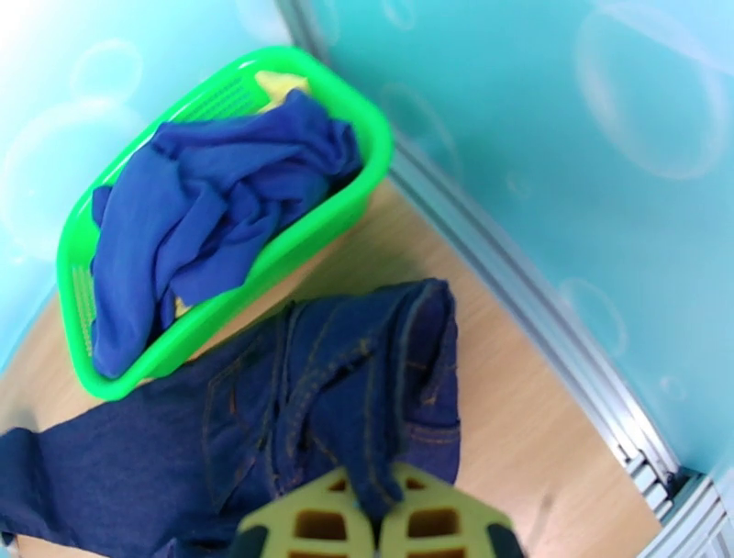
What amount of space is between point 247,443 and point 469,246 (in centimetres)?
28.7

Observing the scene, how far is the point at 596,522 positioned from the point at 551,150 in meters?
0.317

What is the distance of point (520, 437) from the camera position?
0.954 feet

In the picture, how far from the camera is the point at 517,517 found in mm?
267

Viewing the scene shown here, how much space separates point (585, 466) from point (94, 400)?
557 mm

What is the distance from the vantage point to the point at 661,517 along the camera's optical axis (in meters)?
0.243

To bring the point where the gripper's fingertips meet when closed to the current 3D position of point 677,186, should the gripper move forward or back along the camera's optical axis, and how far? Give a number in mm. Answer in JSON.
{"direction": "forward", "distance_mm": 70}

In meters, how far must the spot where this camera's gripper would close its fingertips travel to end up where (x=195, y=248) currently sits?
0.222

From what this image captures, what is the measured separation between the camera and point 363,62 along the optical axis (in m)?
0.413

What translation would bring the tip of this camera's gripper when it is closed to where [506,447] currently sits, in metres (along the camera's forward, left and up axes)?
(0.200, -0.105, -0.084)

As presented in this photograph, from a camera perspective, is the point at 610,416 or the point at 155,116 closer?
the point at 610,416

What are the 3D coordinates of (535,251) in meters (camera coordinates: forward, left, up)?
(0.368, -0.160, 0.038)

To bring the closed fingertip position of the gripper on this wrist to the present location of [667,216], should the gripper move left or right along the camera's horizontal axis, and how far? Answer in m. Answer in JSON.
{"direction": "right", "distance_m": 0.176}

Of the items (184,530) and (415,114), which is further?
(415,114)

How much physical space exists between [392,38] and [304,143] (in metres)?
0.143

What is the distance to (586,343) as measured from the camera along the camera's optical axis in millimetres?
352

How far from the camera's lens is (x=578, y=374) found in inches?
13.09

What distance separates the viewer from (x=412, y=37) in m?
0.295

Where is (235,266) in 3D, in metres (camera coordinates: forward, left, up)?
(0.255, 0.098, 0.015)

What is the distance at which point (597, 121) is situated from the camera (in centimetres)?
19.0

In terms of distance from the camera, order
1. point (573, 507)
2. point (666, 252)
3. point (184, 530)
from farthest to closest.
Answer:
point (184, 530)
point (573, 507)
point (666, 252)

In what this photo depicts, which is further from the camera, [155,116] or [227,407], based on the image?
[155,116]

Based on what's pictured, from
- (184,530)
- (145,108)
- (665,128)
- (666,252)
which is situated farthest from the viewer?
(145,108)

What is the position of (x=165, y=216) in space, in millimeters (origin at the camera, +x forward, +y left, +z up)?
(256, 160, 54)

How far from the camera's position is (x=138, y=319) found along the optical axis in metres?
0.263

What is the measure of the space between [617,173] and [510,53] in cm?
10.8

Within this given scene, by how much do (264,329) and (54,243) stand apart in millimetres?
420
